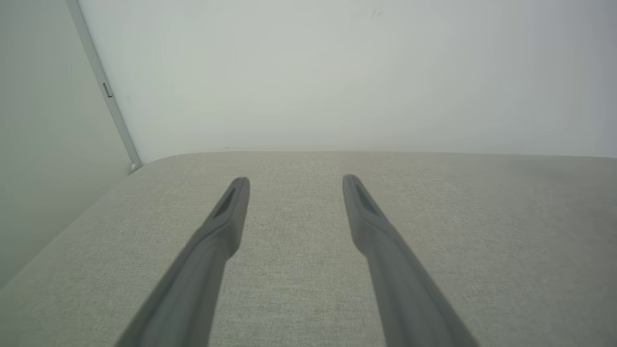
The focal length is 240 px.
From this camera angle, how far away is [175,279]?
6.0 centimetres

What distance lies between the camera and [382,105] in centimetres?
59.9

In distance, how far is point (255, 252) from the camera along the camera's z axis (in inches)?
10.06

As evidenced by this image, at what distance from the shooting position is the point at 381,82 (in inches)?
22.52

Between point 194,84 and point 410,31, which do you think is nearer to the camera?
point 410,31

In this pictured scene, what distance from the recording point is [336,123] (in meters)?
0.630

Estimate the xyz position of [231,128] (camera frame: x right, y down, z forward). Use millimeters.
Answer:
(-209, -102, 655)

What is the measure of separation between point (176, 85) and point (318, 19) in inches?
15.24

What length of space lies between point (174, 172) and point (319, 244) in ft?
1.014

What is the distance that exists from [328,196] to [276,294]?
0.511ft

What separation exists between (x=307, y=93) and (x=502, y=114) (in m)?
0.509

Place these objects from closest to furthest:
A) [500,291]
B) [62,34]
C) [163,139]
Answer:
[500,291]
[62,34]
[163,139]

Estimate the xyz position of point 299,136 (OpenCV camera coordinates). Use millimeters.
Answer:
(-20, -79, 655)

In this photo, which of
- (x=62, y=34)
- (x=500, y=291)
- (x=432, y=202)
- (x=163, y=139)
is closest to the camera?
(x=500, y=291)

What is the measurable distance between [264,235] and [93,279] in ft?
0.591

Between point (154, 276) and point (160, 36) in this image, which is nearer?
point (154, 276)

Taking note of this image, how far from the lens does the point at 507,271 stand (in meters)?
0.229

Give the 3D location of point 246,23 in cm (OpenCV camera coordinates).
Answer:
(-13.4, -31.6, 52.4)

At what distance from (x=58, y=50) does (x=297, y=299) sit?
680 millimetres

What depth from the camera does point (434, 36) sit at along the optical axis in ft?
1.698

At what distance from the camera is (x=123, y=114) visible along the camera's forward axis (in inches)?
25.61

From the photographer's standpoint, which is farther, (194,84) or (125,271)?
(194,84)

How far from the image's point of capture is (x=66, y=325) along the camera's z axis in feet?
0.636
